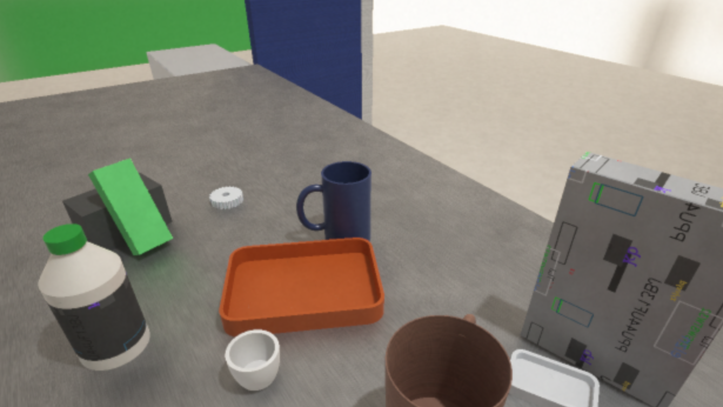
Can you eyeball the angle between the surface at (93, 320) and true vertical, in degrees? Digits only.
0
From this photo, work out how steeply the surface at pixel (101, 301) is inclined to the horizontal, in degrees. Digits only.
90
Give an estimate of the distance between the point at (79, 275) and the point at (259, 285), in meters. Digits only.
0.20
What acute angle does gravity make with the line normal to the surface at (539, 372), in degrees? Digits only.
1
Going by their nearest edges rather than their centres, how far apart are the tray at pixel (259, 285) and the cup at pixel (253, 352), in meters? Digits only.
0.03
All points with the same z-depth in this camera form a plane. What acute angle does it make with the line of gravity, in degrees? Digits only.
31
